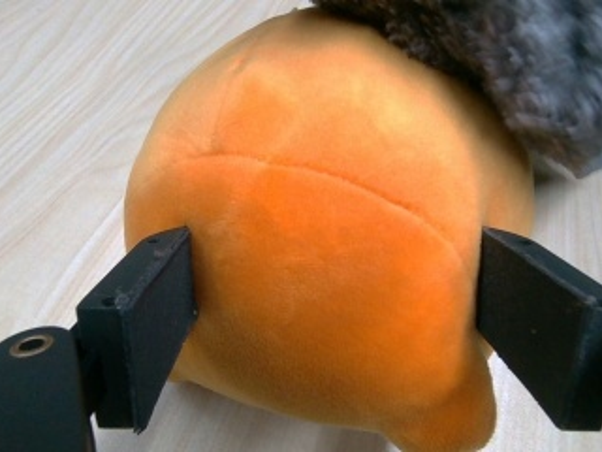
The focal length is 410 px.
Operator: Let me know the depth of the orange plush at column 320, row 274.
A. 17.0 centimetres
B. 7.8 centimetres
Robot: B. 7.8 centimetres
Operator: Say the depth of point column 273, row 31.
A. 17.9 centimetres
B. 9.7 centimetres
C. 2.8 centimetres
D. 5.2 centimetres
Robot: B. 9.7 centimetres
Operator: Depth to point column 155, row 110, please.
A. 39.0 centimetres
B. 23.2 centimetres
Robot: B. 23.2 centimetres
